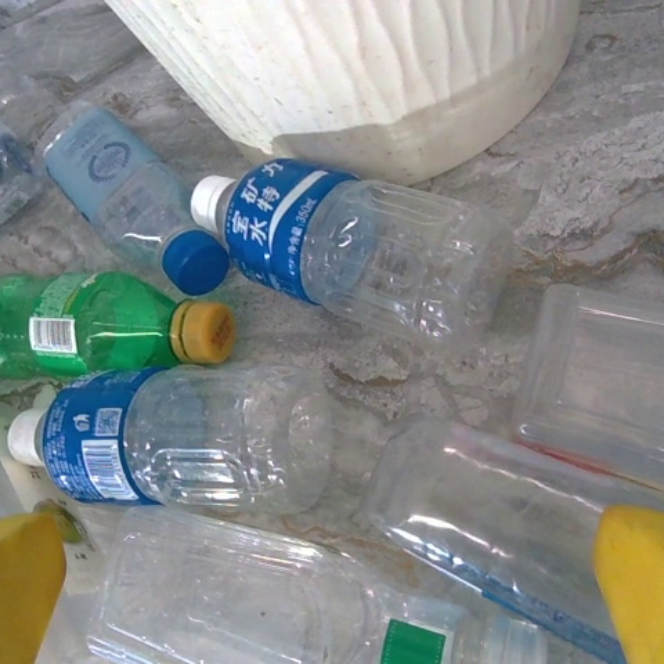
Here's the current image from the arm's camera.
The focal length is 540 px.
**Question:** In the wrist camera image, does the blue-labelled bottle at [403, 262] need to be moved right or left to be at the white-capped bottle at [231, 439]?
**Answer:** Left

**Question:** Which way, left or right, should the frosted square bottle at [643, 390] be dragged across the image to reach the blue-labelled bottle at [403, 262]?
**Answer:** Left

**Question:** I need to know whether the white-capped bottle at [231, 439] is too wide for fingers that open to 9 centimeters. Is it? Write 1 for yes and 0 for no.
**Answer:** 0

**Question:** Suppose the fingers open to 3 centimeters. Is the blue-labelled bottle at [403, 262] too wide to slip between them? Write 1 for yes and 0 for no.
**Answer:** 1

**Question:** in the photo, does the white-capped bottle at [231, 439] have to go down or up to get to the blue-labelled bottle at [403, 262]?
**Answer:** Up

